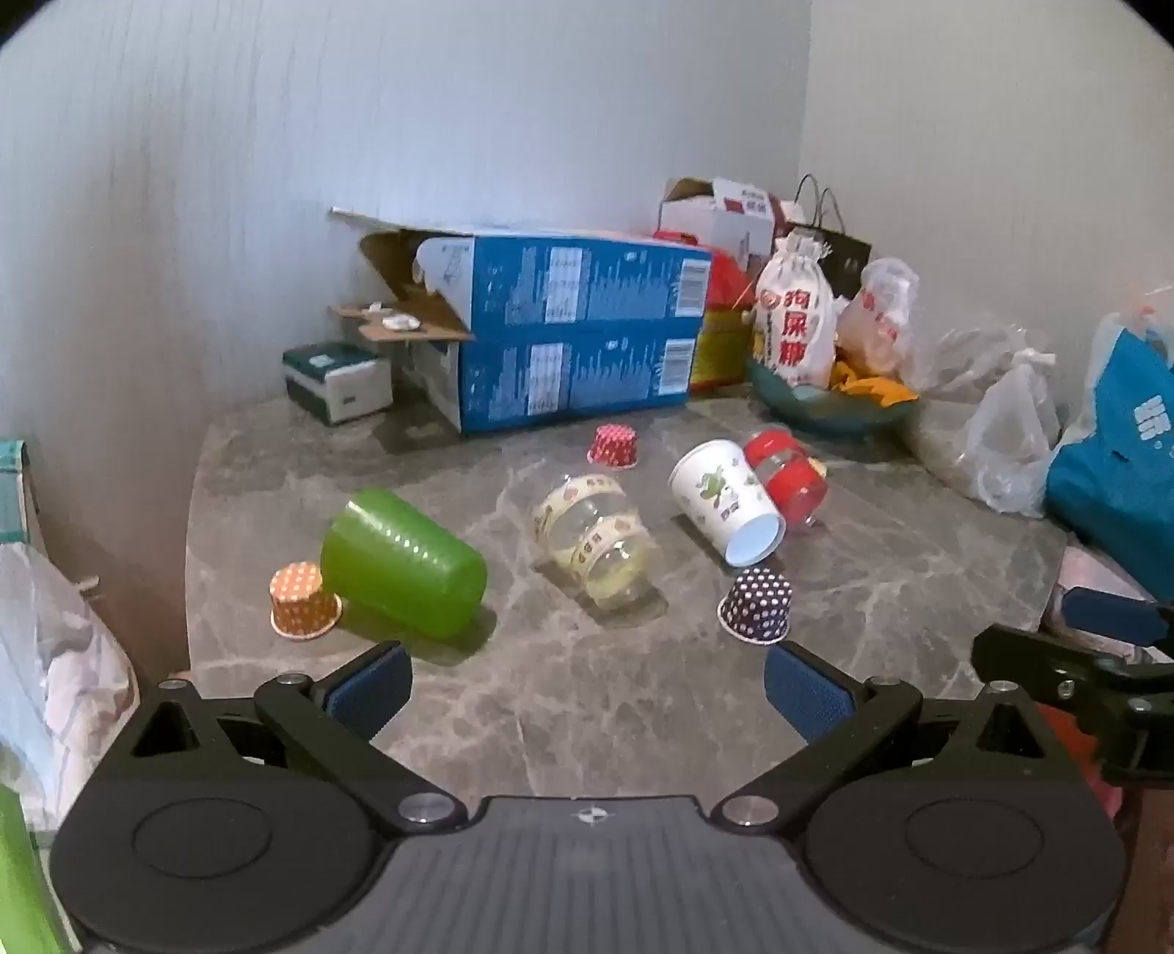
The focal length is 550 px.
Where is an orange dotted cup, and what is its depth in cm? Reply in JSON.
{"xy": [307, 610], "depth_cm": 29.0}
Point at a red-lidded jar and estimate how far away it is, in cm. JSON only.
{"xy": [797, 488], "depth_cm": 41.1}
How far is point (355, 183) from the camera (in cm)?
54.3
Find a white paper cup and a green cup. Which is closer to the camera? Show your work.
White paper cup: at (715, 485), depth ≈ 38.6 cm
Green cup: at (393, 561), depth ≈ 28.2 cm
Compare the depths: 28.2 < 38.6
Closer to the camera: green cup
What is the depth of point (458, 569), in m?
0.285
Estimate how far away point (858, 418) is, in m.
0.579
